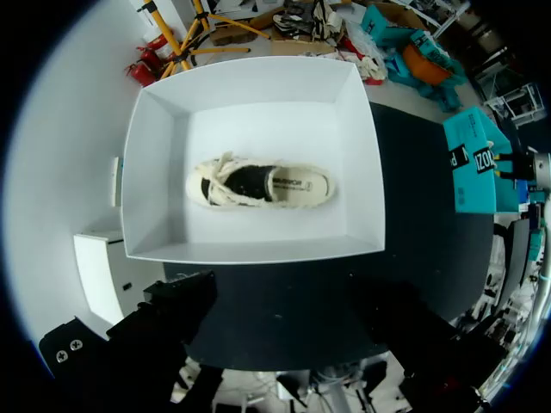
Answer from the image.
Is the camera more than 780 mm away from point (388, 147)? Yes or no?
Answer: no
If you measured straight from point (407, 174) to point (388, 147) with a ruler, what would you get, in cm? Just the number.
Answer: 7.8
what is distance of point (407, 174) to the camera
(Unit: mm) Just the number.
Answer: 348
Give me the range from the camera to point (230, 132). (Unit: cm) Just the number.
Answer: 34.2
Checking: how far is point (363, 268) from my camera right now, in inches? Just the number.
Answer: 13.7
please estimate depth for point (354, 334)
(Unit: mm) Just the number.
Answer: 348
